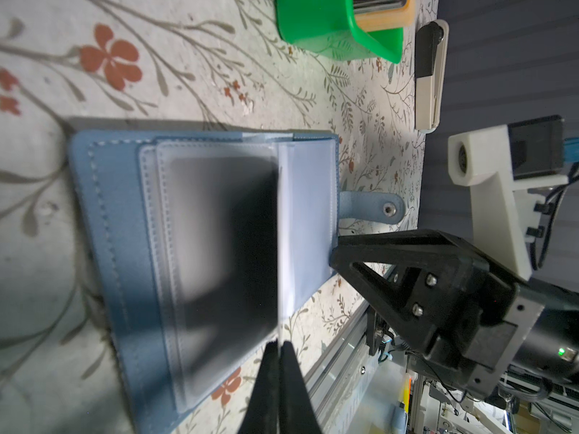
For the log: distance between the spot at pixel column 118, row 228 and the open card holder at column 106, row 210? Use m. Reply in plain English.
From the spot at pixel column 118, row 228 to the open card holder at column 106, row 210 it is 0.006 m.

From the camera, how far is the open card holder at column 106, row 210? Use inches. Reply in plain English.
Looking through the camera, the open card holder at column 106, row 210 is about 2.5 in away.

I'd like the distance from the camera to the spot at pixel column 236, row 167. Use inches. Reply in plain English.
In this image, the depth of the spot at pixel column 236, row 167 is roughly 3.8 in.

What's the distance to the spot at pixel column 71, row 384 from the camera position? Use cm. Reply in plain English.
The estimated depth of the spot at pixel column 71, row 384 from the camera is 6.7 cm.

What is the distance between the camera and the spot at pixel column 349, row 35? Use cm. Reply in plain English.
The spot at pixel column 349, row 35 sits 10.5 cm from the camera.

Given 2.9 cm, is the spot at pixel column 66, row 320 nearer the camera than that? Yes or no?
no

